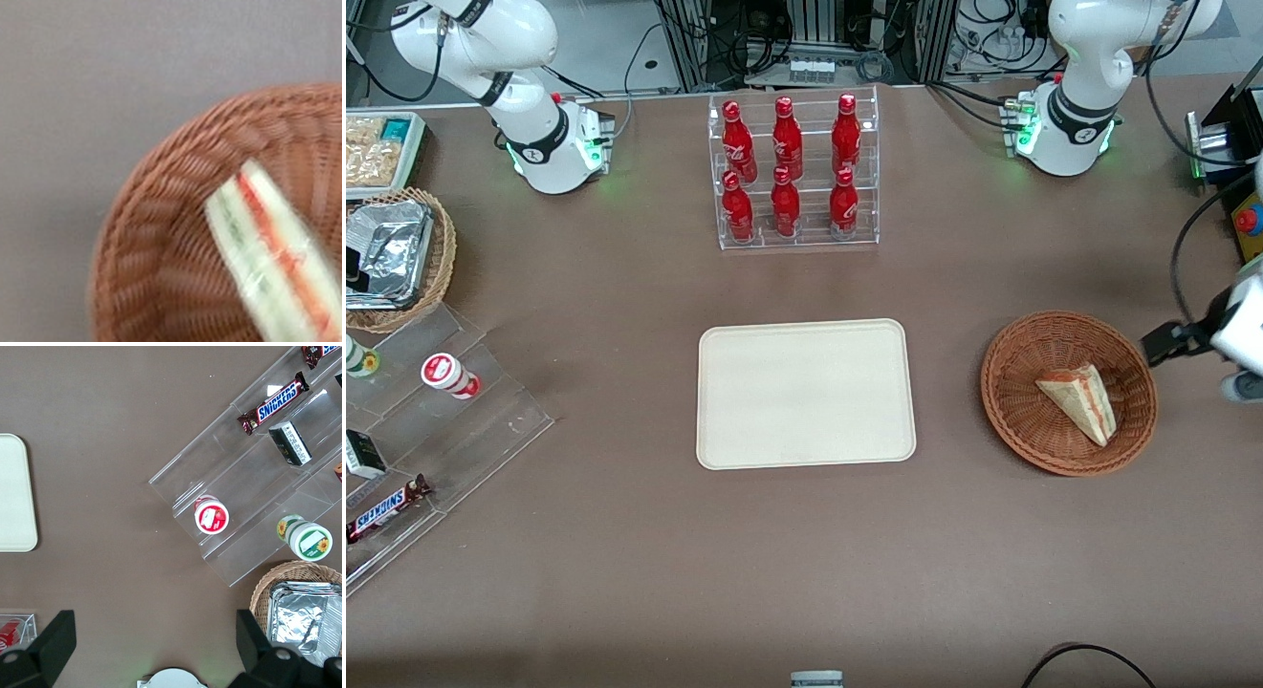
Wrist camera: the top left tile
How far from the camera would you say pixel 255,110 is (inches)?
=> 15.8in
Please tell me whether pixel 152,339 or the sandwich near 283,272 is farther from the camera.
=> pixel 152,339
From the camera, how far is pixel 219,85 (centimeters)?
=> 46.1cm
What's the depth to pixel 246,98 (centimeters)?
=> 40.1cm
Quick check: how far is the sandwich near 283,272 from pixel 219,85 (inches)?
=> 6.0in
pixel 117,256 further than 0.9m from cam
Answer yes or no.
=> no
